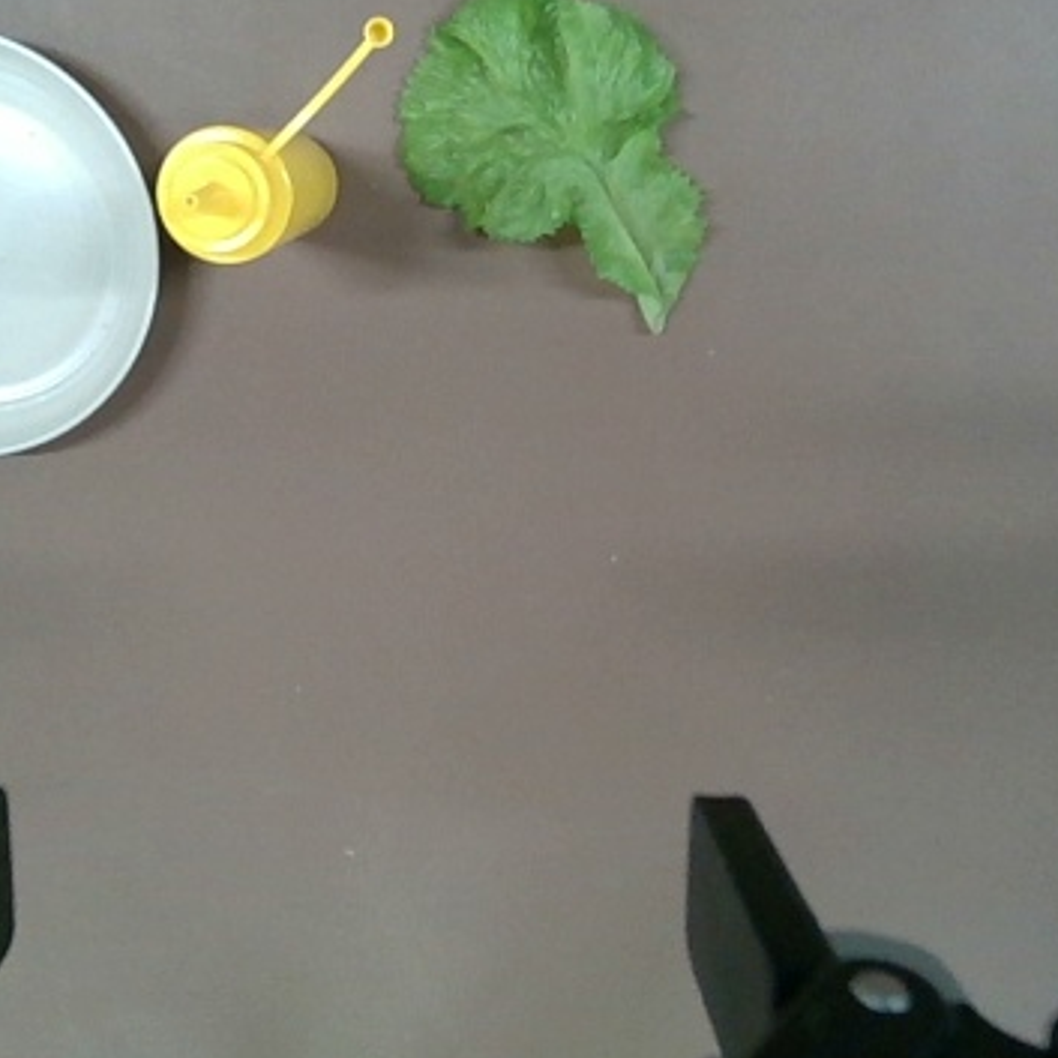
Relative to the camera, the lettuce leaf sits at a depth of 20.1 inches.
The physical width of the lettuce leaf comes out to 5.6 inches.
